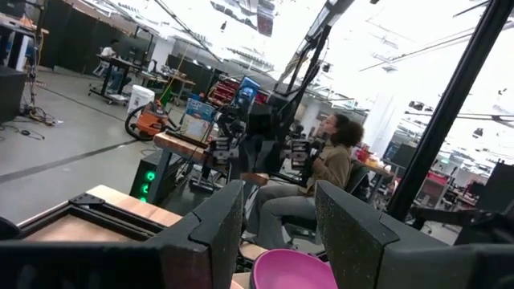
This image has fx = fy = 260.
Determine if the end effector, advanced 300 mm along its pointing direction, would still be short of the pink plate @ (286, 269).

Nope

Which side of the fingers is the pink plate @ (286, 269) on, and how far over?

Maybe 3.5 cm right.

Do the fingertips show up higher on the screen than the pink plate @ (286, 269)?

Yep.

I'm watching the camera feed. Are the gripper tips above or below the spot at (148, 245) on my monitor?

In the shot, the gripper tips are above the spot at (148, 245).

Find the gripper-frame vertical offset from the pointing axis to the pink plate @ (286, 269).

Move the gripper 28.6 cm down.

